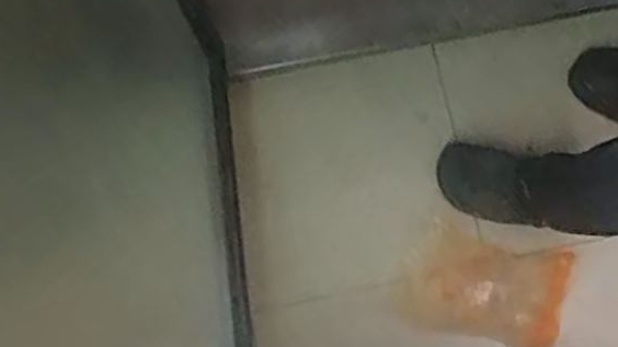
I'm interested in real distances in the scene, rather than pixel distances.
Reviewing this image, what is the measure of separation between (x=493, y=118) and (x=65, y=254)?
676mm

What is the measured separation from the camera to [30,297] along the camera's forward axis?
108.6 cm

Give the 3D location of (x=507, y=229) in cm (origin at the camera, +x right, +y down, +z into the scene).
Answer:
(31.2, 8.8, 120.0)

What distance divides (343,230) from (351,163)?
0.367ft

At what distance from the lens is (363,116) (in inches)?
49.34

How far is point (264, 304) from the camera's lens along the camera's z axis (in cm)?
118.0

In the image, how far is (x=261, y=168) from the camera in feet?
3.934

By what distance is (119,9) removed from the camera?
3.498 feet

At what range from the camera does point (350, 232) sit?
1215 millimetres

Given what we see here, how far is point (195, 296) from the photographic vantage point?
118.4 cm

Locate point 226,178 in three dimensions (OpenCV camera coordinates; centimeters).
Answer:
(-12.4, 0.8, 117.7)

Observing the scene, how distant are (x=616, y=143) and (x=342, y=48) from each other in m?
0.450

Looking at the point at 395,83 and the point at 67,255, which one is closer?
the point at 67,255

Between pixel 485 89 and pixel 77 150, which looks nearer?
pixel 77 150

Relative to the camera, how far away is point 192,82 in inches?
45.04

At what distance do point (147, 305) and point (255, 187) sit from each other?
23.6 cm

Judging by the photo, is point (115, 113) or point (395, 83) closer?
point (115, 113)

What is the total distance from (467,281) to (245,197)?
1.213ft

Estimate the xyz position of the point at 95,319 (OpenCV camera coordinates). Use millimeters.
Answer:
(-303, 208, 1127)

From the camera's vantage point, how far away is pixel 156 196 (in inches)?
44.98

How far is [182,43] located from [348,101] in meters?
0.274
